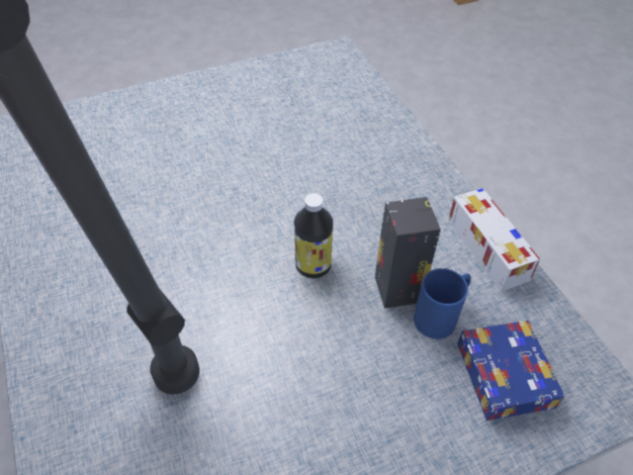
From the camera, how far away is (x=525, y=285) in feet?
3.671

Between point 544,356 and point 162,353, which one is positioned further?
point 544,356

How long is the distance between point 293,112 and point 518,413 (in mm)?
846

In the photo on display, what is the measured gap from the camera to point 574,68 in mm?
2779

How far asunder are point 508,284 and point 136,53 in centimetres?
230.5

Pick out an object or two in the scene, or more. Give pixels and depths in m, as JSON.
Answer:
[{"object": "box", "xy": [493, 239], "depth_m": 1.099}]

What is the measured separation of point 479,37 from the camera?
2942 mm

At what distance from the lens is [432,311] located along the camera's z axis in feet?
3.235

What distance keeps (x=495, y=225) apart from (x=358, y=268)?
0.879 ft

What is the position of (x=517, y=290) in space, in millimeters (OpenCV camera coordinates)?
(373, 98, 1112)

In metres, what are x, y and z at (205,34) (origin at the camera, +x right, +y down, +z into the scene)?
(-0.545, -0.996, 2.937)

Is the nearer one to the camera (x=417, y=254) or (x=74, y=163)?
(x=74, y=163)

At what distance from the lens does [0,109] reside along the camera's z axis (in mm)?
2551

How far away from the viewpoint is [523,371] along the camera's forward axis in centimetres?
95.6

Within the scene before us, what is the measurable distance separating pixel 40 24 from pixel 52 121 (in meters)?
2.856

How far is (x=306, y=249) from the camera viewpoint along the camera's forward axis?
1063mm

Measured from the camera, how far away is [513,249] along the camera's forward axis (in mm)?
1085

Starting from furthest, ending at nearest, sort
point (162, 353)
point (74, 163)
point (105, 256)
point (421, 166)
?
point (421, 166)
point (162, 353)
point (105, 256)
point (74, 163)
